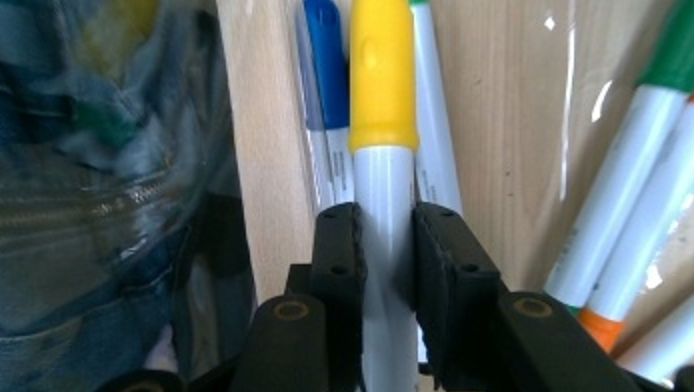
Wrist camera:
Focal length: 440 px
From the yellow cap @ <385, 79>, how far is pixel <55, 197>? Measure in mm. Roughly 171 mm.
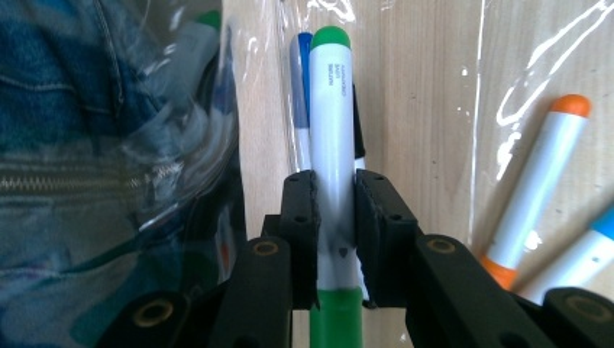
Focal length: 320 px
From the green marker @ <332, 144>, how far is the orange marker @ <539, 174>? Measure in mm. Roughly 118 mm.
